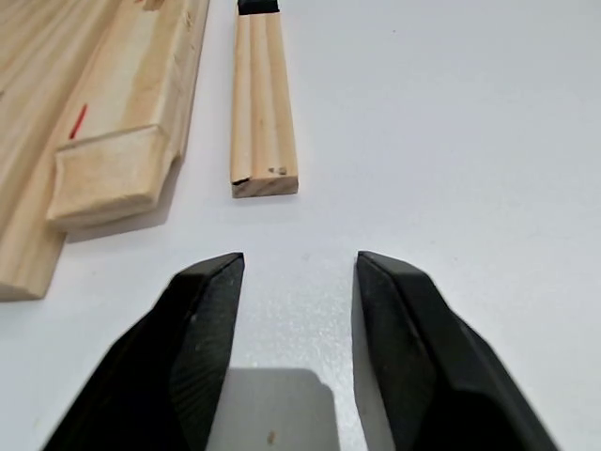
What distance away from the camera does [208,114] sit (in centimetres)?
15.3

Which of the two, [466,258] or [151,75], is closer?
[466,258]

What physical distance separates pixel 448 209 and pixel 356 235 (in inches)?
1.56

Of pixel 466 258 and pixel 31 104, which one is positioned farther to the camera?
pixel 31 104

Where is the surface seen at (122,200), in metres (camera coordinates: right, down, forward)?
(-0.067, -0.016, 0.108)

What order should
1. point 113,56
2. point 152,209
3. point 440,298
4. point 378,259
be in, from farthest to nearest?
point 113,56 > point 152,209 > point 378,259 > point 440,298

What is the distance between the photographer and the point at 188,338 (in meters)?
0.06

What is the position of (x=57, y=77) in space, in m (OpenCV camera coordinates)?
(-0.126, -0.085, 0.146)

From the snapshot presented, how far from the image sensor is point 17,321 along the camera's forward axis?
0.342ft

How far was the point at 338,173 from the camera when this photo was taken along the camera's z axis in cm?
12.7

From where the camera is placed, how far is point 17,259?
4.11 inches

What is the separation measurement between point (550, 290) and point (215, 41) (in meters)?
0.22

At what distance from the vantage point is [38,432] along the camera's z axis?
86mm

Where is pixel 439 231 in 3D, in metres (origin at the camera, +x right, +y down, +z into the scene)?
(0.055, -0.004, 0.112)

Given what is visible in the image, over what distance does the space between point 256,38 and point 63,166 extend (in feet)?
0.40

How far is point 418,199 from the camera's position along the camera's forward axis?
11.9 centimetres

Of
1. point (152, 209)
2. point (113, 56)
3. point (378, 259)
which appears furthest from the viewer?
point (113, 56)

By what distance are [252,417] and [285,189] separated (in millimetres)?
84

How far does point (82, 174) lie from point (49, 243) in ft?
0.10

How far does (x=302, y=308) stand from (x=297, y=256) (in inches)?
0.81

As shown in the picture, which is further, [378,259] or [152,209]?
[152,209]

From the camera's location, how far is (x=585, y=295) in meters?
0.10

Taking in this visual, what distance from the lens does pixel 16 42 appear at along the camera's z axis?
167 millimetres
